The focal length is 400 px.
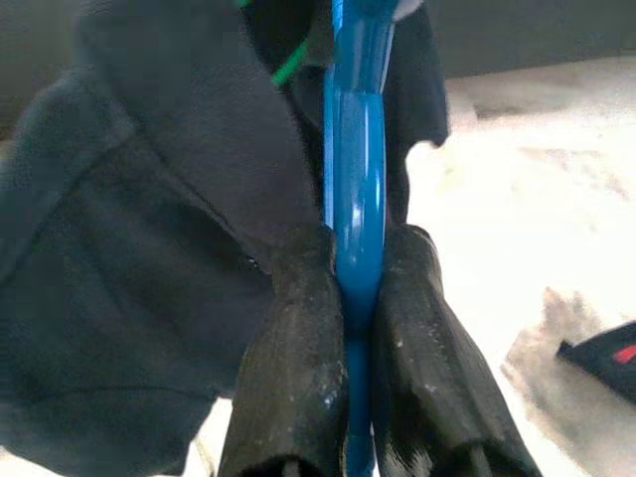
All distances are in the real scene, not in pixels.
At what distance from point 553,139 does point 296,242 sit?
3.777 feet

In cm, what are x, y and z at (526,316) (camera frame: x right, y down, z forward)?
(41.1, 14.8, 78.6)

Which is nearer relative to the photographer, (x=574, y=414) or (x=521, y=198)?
(x=574, y=414)

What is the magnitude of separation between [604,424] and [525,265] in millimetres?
316

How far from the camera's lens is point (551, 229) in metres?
0.888

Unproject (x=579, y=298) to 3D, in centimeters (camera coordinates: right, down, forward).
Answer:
(52.3, 11.4, 79.3)

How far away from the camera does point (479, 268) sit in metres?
0.858

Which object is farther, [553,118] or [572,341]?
[553,118]

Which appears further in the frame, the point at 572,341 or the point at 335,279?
the point at 572,341

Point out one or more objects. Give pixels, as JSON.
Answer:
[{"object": "blue hanger", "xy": [357, 149]}]

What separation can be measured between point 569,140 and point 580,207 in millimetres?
212

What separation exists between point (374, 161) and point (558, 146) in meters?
1.134

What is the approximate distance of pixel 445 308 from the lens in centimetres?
6.6

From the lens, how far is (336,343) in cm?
5.9

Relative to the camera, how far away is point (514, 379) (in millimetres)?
722

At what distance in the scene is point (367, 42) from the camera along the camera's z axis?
0.219 ft

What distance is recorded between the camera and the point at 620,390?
68.4cm

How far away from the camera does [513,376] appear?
0.725 metres
